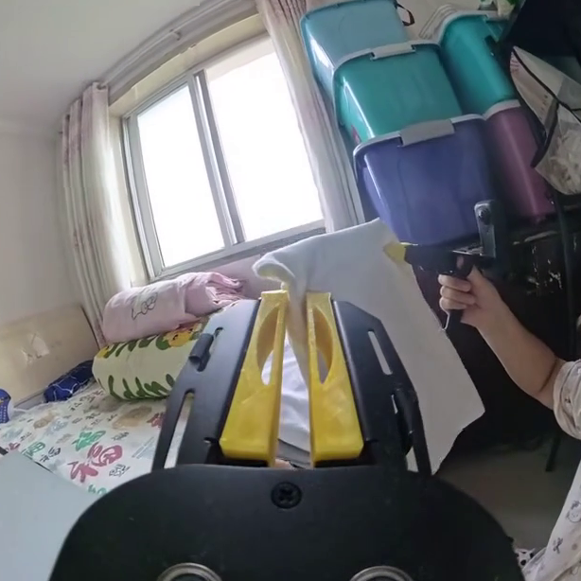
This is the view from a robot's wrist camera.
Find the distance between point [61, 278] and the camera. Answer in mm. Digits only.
3084
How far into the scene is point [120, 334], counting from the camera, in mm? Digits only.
2169
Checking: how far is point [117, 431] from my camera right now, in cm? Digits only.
145.8
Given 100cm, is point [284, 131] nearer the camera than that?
no
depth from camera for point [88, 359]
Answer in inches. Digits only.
122.5
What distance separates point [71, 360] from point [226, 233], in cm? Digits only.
283.9
